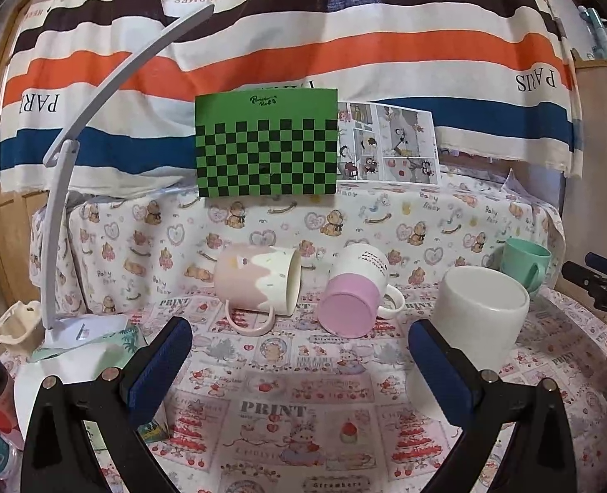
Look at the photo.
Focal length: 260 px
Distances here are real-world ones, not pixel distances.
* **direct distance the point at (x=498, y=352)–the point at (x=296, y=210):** 28.0 cm
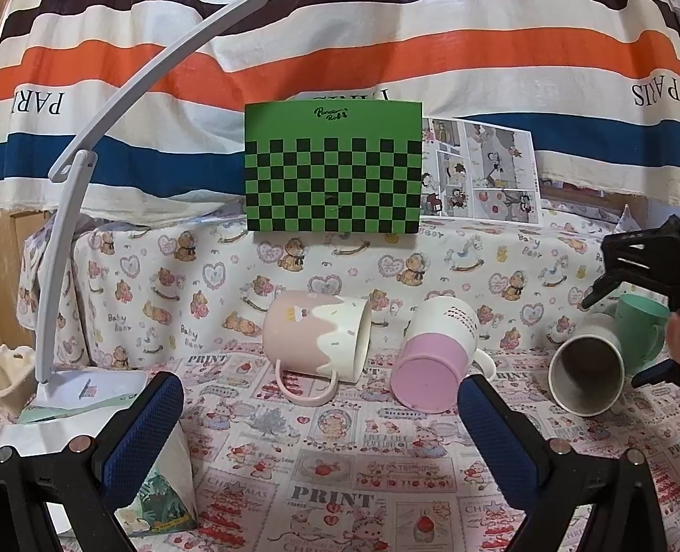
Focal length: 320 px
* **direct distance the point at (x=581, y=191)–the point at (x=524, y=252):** 27.4 cm
